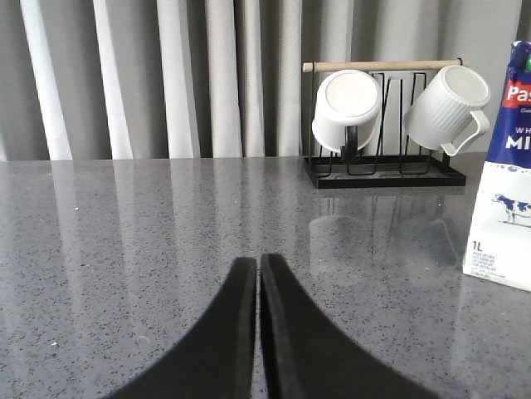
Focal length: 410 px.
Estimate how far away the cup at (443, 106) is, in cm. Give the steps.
Real size ≈ 9.7 cm
Endpoints: (424, 90), (480, 135)
Size in pixels = sqrt((480 - 424)^2 + (135 - 90)^2) = 72 px
Distance = focal length * real size / size in pixels = 410 * 9.7 / 72 = 55.2 cm
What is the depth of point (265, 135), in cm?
79.9
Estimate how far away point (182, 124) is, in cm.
76.6
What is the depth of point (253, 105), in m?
0.758
